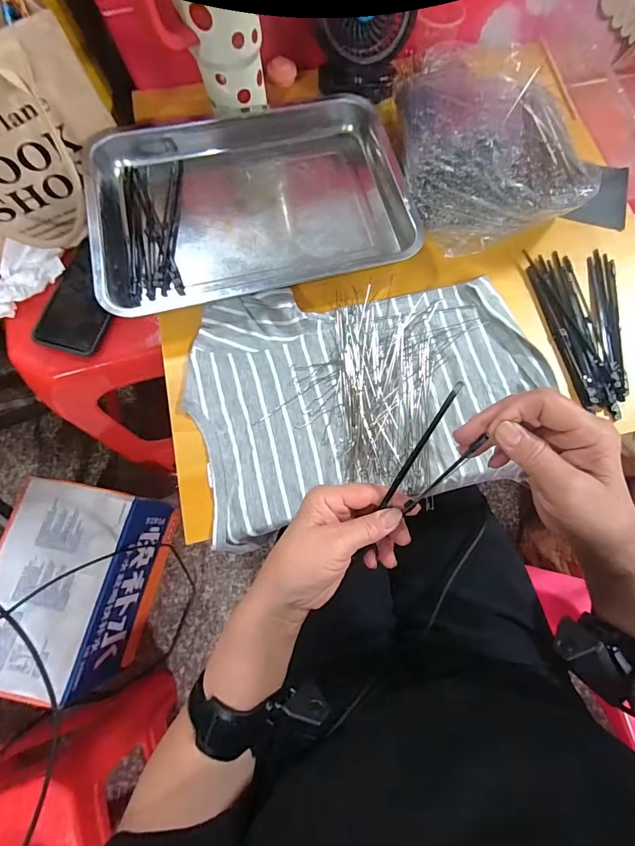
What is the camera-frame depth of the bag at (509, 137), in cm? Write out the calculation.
Edge pixels: (442, 47), (518, 232)
Physical size parallel to the image plane ≈ 23.0 cm
Size in pixels = √((518 − 442)² + (232 − 47)²) = 200 px
Focal length ≈ 400 px
Depth = focal length × physical size ÷ size in pixels = 400 × 23.0 ÷ 200 = 46.0 cm
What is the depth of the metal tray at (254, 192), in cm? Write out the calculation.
Edge pixels: (88, 228), (404, 181)
Physical size parallel to the image plane ≈ 37.3 cm
Size in pixels = √((404 − 88)² + (228 − 181)²) = 319 px
Depth = focal length × physical size ÷ size in pixels = 400 × 37.3 ÷ 319 = 46.8 cm
